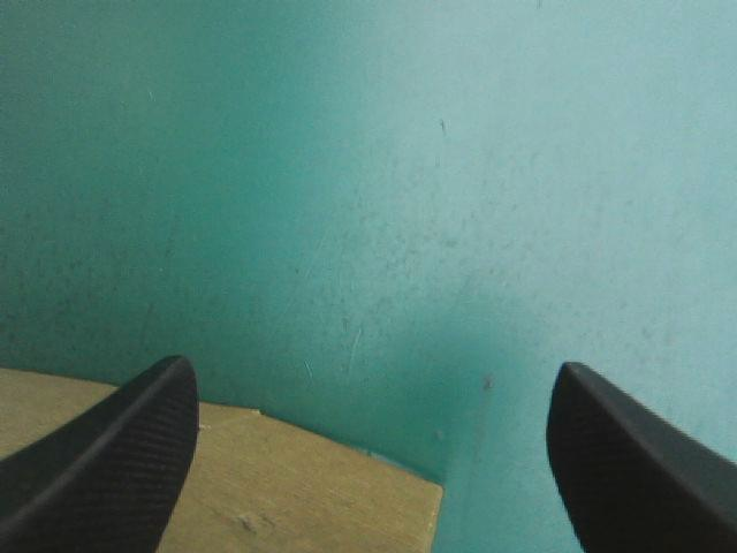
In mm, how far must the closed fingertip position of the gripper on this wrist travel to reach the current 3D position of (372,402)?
188

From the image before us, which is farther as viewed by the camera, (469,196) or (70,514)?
(469,196)

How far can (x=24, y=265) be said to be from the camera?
349 mm

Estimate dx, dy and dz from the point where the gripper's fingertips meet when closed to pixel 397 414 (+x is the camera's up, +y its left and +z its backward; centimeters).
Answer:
(-5.5, -1.5, -17.8)

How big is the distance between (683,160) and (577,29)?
0.092 m

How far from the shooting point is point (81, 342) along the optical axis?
33.7 centimetres

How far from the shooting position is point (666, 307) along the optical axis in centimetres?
28.7

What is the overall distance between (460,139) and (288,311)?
0.135m

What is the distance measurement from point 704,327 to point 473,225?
0.401ft

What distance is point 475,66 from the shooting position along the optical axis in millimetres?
322

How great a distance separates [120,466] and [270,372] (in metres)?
0.230

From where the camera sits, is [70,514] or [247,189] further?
[247,189]

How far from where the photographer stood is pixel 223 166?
33.6 centimetres

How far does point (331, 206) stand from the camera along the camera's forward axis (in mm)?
322

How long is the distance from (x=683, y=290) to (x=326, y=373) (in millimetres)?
188

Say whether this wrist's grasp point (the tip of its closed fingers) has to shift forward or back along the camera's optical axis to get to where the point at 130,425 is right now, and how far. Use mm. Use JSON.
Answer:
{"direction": "back", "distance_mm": 31}

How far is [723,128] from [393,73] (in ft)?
0.580

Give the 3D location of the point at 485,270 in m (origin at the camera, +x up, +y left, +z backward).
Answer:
(-0.011, -0.063, -0.304)

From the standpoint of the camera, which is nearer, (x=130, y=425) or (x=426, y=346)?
(x=130, y=425)

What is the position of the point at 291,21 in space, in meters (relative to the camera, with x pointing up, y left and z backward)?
(0.137, 0.045, -0.344)

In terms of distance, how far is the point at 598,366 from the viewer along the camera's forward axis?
0.288 metres

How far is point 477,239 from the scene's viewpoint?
0.307 meters

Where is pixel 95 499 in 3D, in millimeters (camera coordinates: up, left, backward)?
(-35, 38, -81)

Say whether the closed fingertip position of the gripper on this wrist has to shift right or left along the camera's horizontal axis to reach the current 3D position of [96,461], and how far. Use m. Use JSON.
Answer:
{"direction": "left", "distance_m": 0.039}

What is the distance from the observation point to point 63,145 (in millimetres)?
355
